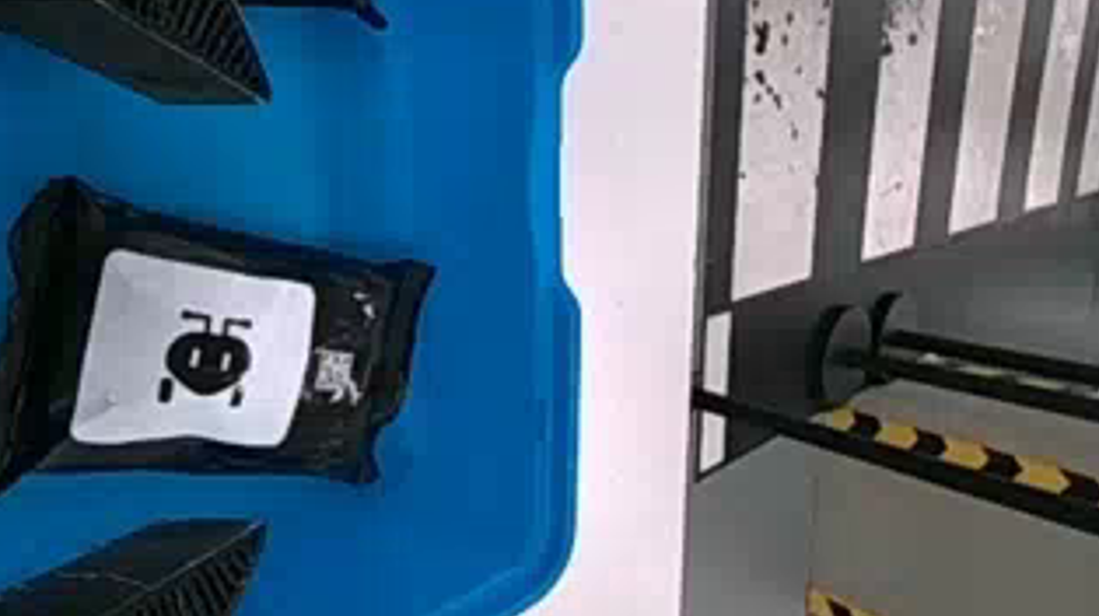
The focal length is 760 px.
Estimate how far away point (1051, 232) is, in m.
3.88
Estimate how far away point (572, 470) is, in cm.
29.3
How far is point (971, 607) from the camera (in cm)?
214.2
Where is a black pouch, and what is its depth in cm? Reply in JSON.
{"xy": [208, 351], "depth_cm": 23.5}
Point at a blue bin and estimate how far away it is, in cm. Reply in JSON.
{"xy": [393, 162], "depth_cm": 29.5}
